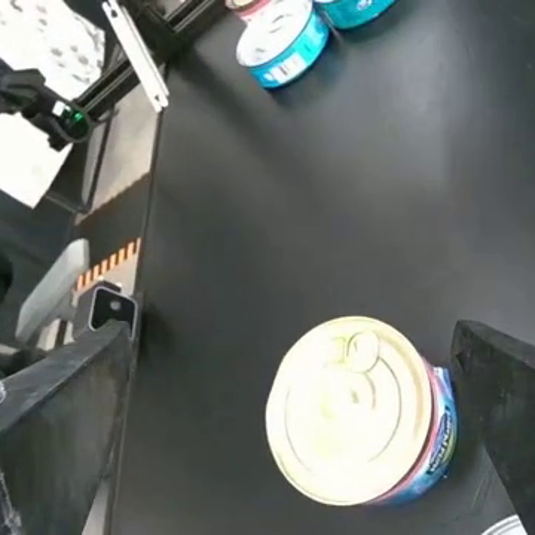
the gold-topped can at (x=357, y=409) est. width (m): 0.09
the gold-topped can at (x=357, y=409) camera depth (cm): 22
